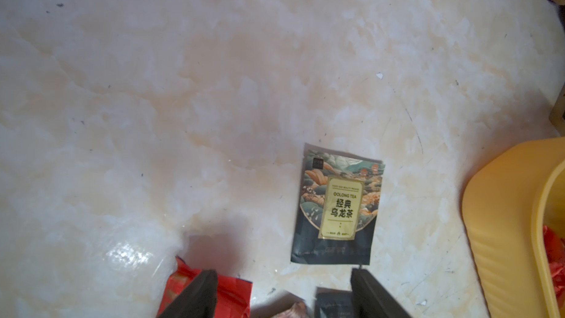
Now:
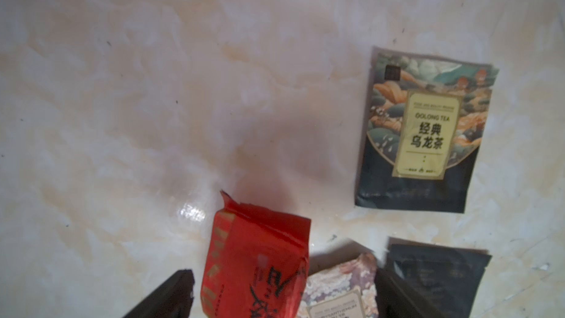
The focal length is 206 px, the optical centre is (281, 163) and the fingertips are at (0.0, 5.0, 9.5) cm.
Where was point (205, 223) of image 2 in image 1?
[156, 285]
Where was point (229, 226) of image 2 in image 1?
[181, 289]
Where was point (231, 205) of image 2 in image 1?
[184, 269]
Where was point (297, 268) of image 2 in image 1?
out of view
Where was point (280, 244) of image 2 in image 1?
[226, 303]
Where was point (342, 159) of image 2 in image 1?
[282, 225]
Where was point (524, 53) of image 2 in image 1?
[400, 155]
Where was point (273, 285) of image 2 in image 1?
out of view
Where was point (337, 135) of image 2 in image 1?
[278, 206]
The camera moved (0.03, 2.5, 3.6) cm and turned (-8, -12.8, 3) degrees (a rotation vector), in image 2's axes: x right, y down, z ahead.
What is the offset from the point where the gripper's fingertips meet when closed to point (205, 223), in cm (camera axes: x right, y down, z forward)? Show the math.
Same point in image 1: (156, 285)
Lens distortion: small, but non-square pixels can throw off triangulation
Depth by eye ~ 13.5 cm
Right of the camera ~ -5.0 cm
Down from the camera ~ 3.7 cm
Offset = (right, down, depth) - fingertips = (-5.0, 3.7, 13.5) - (0.0, 5.0, 9.5) = (-5.0, -1.3, 4.0) cm
Between the fingers? no
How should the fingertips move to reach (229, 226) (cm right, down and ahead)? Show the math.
Same point in image 1: (181, 289)
Lens distortion: small, but non-square pixels can throw off triangulation
Depth by eye ~ 11.4 cm
Right of the camera ~ -2.9 cm
Down from the camera ~ 3.2 cm
Offset = (right, down, depth) - fingertips = (-2.9, 3.2, 11.4) - (0.0, 5.0, 9.5) = (-2.9, -1.8, 1.9) cm
Between the fingers? no
